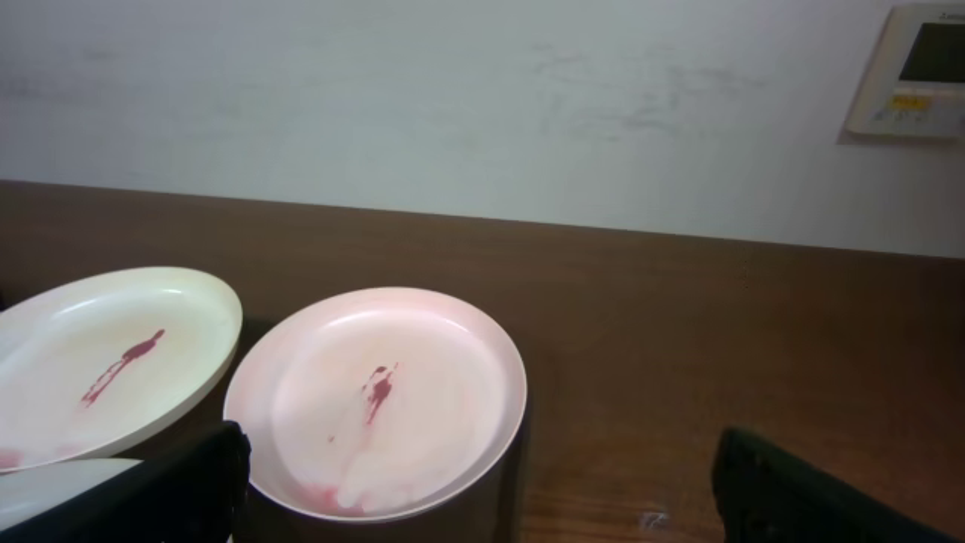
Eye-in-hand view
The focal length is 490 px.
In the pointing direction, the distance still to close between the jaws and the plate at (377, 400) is 187 millimeters.
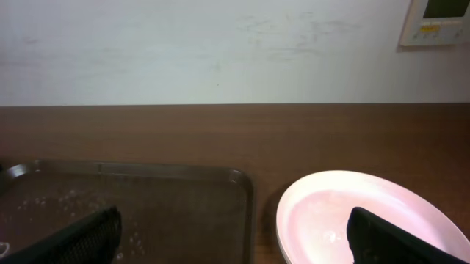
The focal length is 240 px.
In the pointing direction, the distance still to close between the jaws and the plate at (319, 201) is 177 millimeters.
